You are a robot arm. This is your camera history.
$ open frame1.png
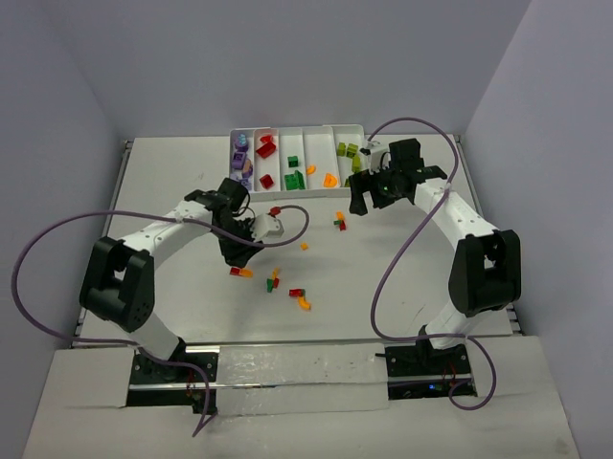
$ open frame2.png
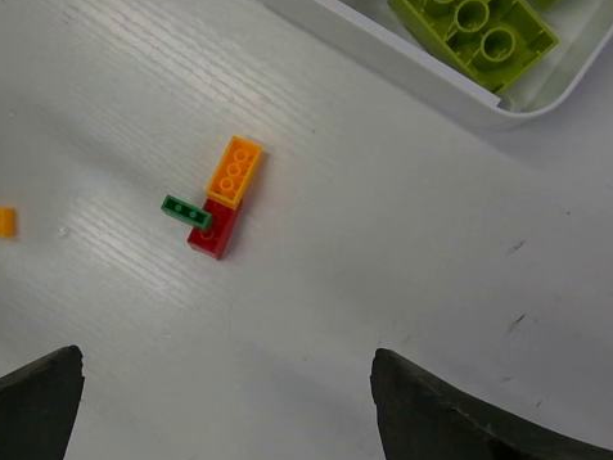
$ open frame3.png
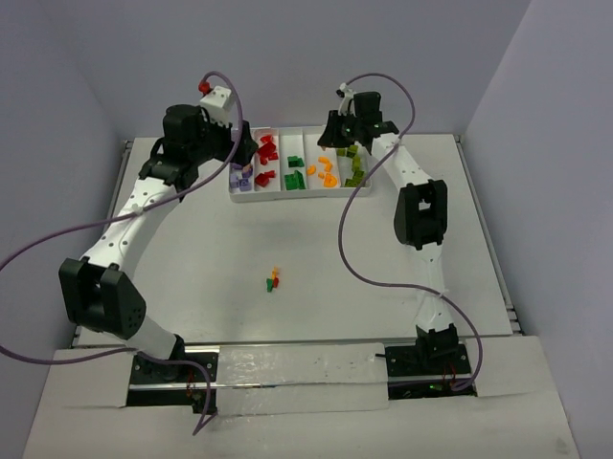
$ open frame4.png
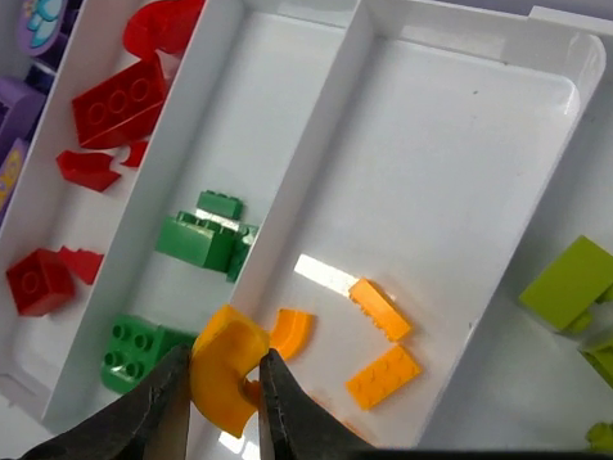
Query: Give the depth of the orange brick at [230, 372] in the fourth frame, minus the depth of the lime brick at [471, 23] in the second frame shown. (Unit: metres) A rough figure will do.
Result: -0.07 meters.
